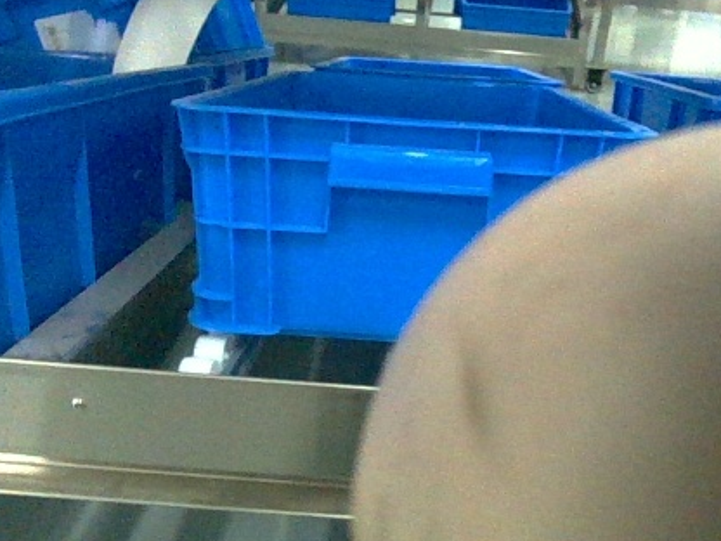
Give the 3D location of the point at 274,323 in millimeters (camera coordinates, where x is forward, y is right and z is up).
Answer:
(520, -62, -40)

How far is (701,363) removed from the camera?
0.06 meters

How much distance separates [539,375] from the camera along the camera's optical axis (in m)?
0.07

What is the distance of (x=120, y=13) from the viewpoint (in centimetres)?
93.1

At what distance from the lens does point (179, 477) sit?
44.8cm

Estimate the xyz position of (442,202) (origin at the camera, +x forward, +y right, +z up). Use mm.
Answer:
(486, 57, 47)

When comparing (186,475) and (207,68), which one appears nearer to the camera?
(186,475)

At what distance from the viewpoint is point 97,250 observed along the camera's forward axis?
1.850 ft

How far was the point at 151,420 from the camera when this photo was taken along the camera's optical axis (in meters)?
0.44

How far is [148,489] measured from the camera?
0.45m

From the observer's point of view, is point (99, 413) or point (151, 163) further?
point (151, 163)

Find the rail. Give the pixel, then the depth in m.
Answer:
[99,423], 0.445 m

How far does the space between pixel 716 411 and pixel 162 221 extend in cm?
67.3

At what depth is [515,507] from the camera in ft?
0.22

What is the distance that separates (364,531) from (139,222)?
595 millimetres

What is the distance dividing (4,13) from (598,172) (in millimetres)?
1039

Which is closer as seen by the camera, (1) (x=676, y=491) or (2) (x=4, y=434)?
(1) (x=676, y=491)

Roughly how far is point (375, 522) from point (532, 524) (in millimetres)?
27
